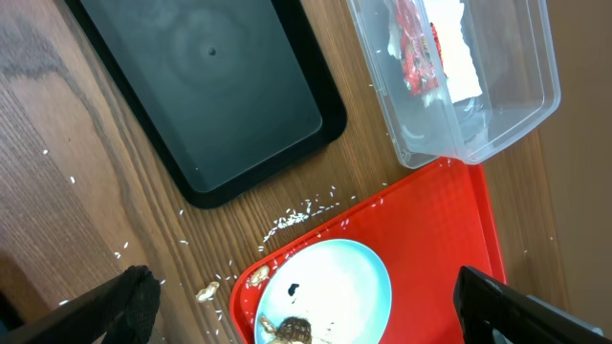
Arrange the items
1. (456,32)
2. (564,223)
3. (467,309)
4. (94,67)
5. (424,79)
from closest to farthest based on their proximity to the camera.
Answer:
(467,309), (94,67), (424,79), (456,32), (564,223)

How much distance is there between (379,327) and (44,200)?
0.397 meters

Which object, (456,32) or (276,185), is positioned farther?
(456,32)

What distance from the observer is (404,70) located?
14.79 inches

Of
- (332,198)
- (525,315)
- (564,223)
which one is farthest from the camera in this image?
(564,223)

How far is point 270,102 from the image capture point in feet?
1.123

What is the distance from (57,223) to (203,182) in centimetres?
12.9

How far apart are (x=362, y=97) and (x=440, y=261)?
0.275m

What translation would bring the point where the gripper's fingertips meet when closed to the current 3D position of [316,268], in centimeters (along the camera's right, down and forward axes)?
(1.3, 8.3, 27.9)

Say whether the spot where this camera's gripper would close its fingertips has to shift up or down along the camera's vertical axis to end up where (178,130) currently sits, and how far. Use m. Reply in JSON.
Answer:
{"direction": "up", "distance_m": 0.076}

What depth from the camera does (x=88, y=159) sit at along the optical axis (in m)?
0.279

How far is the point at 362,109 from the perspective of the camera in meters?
0.393

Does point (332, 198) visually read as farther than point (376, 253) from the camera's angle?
No

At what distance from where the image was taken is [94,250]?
28.8 centimetres

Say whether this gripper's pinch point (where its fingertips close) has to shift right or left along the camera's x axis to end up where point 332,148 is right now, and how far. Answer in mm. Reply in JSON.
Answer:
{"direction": "right", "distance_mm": 33}

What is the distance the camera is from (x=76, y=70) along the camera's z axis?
0.270m

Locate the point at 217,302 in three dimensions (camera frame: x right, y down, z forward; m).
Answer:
(-0.097, 0.142, 0.338)

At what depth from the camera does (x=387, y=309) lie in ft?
1.340

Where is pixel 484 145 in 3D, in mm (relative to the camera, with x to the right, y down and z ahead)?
(202, -31, 350)

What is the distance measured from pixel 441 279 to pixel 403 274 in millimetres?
79

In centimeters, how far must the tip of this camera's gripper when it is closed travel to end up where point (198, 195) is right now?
25.0

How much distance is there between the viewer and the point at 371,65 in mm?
390

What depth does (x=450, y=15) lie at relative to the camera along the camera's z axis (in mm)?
410

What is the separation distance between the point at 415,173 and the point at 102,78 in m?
0.379

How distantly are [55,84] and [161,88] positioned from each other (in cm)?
8.3

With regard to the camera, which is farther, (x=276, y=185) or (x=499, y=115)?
(x=499, y=115)

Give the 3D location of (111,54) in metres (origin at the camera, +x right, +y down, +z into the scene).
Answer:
(-0.177, -0.107, 0.279)
